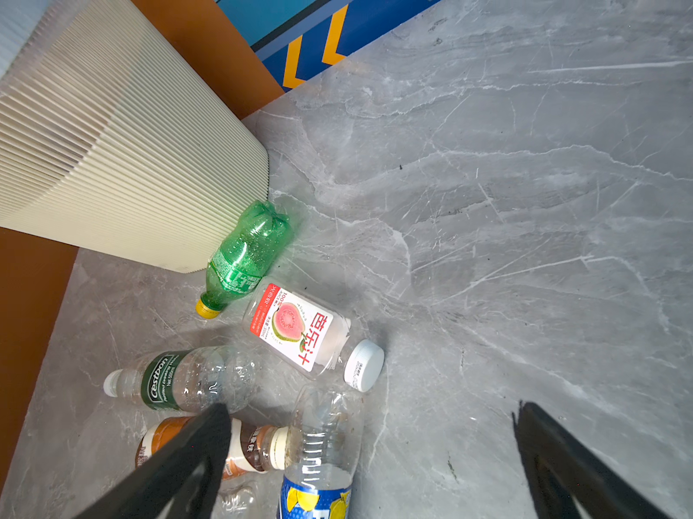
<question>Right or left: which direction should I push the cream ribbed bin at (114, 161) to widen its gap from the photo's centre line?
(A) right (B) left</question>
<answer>(B)</answer>
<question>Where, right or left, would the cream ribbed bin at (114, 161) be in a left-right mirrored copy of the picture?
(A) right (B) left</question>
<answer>(A)</answer>
